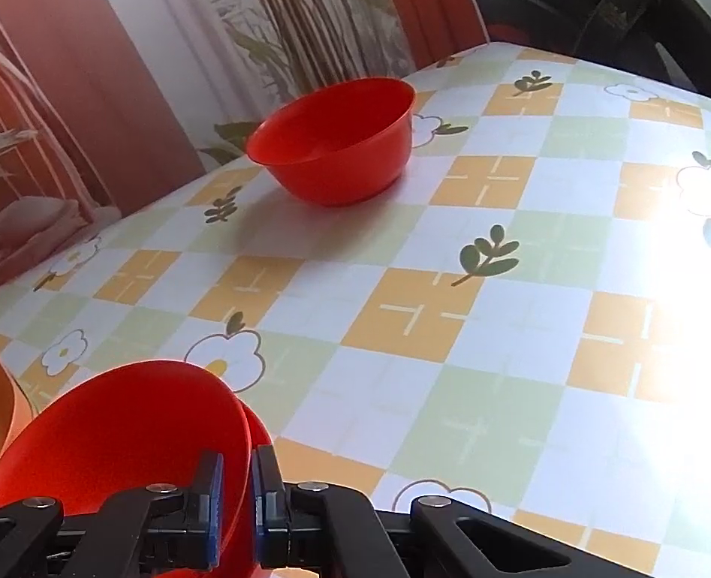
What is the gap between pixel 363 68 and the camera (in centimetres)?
64.6

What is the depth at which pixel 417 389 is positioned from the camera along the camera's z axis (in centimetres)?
24.4

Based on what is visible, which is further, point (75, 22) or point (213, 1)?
point (213, 1)

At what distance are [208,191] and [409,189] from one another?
0.193 meters

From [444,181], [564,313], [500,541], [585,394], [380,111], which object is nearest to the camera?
[500,541]

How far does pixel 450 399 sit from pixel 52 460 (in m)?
0.162

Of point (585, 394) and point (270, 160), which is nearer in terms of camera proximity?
point (585, 394)

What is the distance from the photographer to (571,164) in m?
0.330

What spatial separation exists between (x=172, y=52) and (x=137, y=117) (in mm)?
85

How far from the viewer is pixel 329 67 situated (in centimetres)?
63.2

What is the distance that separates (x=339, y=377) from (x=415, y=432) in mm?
52

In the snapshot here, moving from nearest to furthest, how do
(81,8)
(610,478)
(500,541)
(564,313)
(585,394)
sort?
(500,541)
(610,478)
(585,394)
(564,313)
(81,8)

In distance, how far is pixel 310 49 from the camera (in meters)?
0.613

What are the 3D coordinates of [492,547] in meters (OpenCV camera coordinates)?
(0.023, 0.040, 0.080)

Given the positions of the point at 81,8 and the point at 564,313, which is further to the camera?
the point at 81,8

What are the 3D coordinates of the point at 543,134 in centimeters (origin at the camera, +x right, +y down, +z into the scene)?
(13.3, -10.6, 36.4)

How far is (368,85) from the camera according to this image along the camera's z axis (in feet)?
1.293

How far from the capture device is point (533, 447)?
0.674ft

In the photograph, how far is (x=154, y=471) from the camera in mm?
186

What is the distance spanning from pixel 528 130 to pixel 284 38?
0.346 meters

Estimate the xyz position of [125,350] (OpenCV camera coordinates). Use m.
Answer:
(-0.145, 0.038, 0.333)

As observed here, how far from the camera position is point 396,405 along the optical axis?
0.241 m

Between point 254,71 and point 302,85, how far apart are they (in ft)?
0.199
